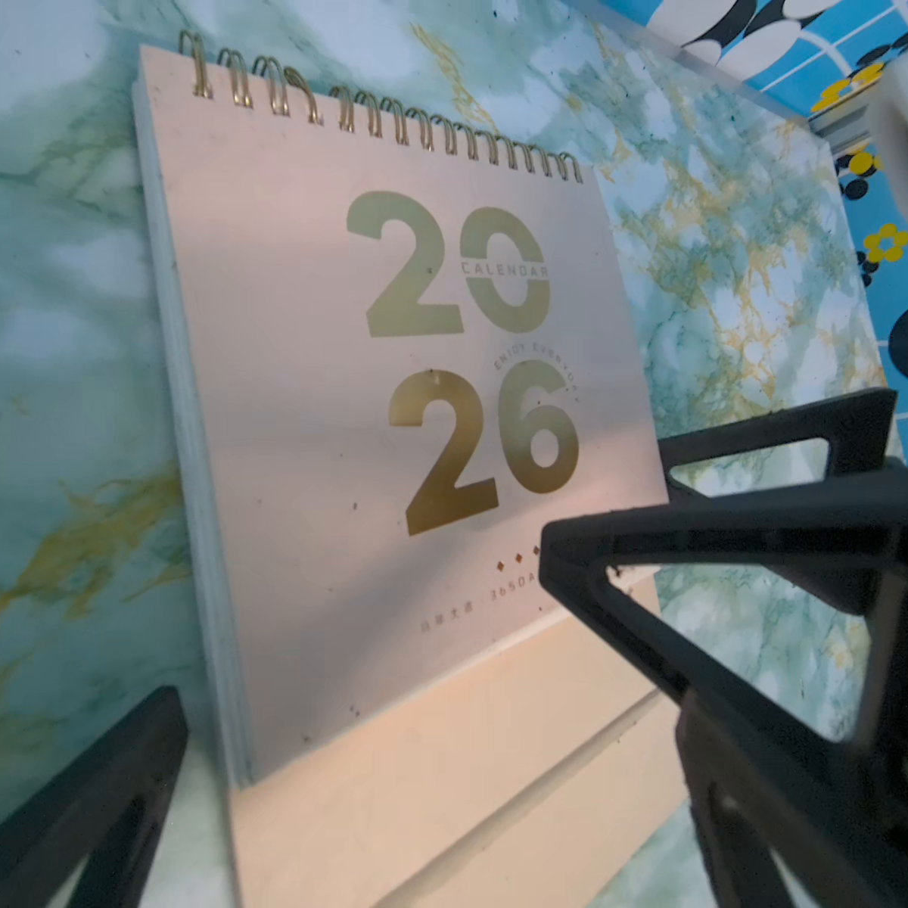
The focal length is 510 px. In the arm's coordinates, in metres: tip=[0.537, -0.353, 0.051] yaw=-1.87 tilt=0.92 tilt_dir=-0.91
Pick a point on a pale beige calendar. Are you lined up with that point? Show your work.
Pale beige calendar: at (399, 329)
Going straight down, the gripper lands at: (366, 692)
Error right in the image ≈ 0.005 m
Error up in the image ≈ 0.080 m
Image right, in the arm's axes = (cos(yaw), sin(yaw)) = (cos(-1.87), sin(-1.87)) = (-0.295, -0.956)
Image up, in the arm's axes = (-sin(yaw), cos(yaw)) = (0.956, -0.295)
Move = error right × image right + error up × image up = 0.005 × (-0.295, -0.956) + 0.080 × (0.956, -0.295) = (0.075, -0.028) m
Goal = tip + move = (0.537, -0.353) + (0.075, -0.028) = (0.612, -0.381) m
Distance to move = √(0.075² + (-0.028)²) = 0.080 m
Lined up (within 0.02 m)? 0.080 ≥ 0.02, so no
